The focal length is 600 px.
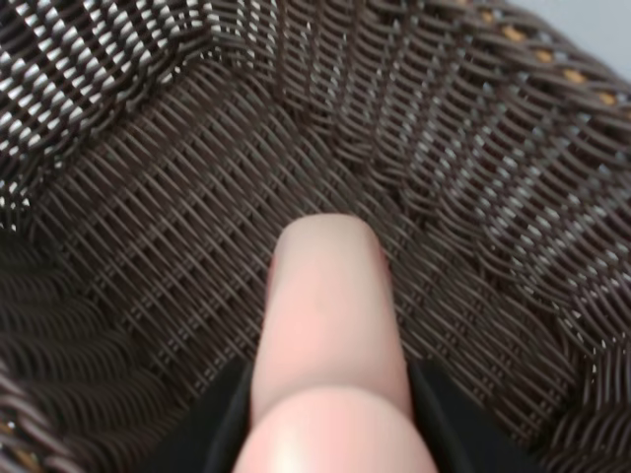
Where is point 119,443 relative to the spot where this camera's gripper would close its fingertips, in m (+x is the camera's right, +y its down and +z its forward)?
(-0.057, 0.027, 0.046)

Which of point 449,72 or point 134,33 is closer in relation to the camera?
point 449,72

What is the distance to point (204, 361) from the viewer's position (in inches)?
9.25

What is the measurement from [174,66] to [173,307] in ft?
0.363

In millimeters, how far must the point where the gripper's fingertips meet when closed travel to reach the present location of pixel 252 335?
122

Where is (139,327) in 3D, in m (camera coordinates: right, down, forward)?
(-0.070, 0.035, 0.238)

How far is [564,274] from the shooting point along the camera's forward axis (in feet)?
0.744

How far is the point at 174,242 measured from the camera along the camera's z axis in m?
0.250

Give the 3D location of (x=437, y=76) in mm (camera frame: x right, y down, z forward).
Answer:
(41, -56, 206)

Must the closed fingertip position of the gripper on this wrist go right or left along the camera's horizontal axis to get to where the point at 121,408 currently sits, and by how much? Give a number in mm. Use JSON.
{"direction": "left", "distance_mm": 63}

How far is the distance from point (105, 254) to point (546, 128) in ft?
0.571

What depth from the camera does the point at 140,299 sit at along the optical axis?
0.242m

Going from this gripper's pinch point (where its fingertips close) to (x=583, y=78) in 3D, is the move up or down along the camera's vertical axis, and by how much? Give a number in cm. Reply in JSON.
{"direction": "up", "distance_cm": 7.6}

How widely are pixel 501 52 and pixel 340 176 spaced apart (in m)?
0.097

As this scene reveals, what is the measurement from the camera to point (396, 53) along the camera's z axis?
0.701 feet

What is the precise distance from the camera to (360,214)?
25.7 centimetres

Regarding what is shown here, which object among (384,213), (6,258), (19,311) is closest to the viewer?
(19,311)

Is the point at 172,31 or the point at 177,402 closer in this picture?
the point at 177,402

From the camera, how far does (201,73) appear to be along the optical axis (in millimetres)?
278

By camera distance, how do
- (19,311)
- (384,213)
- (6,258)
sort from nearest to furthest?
(19,311) → (6,258) → (384,213)

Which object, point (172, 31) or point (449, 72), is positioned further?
point (172, 31)

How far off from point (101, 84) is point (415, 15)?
0.136 meters

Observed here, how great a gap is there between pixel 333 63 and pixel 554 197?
0.099 meters

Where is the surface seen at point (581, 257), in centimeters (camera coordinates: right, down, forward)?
(9.4, 0.7, 21.6)

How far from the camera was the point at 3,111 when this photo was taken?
0.234 m

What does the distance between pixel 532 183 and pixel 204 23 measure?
0.524ft

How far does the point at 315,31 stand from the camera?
0.238 m
